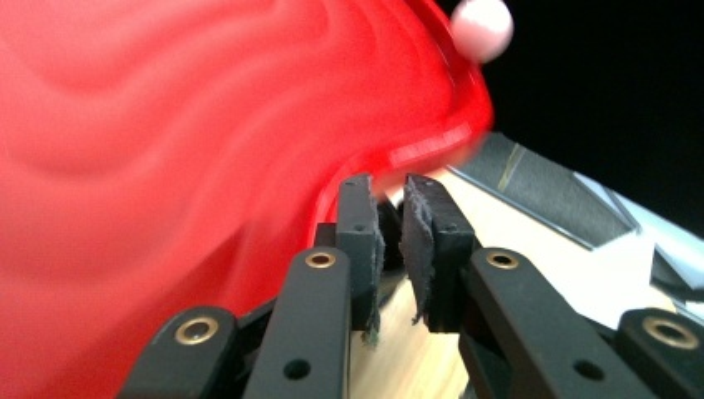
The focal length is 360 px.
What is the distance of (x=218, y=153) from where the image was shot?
0.135m

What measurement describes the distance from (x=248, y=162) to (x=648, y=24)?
2.678ft

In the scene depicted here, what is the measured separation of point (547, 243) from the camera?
21.49 inches

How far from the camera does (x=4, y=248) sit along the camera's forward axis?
0.098m

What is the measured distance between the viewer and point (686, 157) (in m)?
0.793

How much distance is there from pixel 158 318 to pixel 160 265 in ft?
0.055

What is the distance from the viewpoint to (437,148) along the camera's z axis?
17.0cm

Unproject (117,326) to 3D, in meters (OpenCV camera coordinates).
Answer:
(-0.071, 0.038, 0.108)

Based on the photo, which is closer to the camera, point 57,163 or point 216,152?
point 57,163

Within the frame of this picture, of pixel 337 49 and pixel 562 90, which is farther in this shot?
pixel 562 90

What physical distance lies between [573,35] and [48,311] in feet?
3.048

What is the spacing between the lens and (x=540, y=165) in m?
1.600

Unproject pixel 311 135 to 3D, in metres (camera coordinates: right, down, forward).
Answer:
(-0.018, -0.028, 0.159)

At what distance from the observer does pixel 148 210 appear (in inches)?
4.63

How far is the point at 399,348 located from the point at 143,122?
381 millimetres

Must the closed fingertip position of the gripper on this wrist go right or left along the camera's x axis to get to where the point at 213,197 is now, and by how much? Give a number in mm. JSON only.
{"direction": "left", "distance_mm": 60}

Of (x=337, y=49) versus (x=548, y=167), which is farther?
(x=548, y=167)

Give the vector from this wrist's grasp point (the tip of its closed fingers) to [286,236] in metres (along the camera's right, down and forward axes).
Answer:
(-0.036, 0.013, 0.030)

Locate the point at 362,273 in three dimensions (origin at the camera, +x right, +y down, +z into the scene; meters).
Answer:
(0.002, 0.016, 0.079)

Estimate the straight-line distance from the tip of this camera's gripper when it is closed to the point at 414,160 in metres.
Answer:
0.060

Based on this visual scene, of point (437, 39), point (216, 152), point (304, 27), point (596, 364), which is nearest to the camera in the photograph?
point (596, 364)

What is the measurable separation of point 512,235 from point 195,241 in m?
0.516

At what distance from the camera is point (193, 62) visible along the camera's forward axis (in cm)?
13.8

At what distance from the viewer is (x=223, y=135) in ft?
0.453

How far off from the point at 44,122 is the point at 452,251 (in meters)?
0.123

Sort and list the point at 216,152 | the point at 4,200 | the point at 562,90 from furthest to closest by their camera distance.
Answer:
the point at 562,90 > the point at 216,152 > the point at 4,200

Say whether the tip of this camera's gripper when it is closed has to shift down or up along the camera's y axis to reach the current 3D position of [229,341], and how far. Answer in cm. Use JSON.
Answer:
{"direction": "down", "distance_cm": 2.0}
